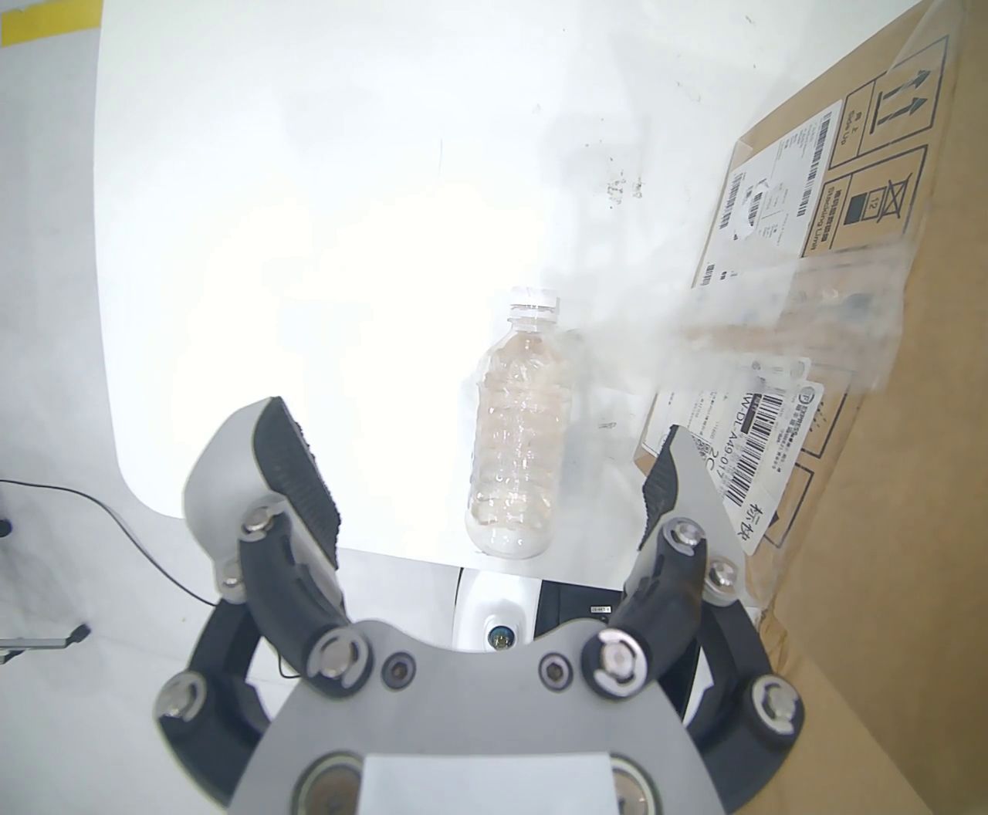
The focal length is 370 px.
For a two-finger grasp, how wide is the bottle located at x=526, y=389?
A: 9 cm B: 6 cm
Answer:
B
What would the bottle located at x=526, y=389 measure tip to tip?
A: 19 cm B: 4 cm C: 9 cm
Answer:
A
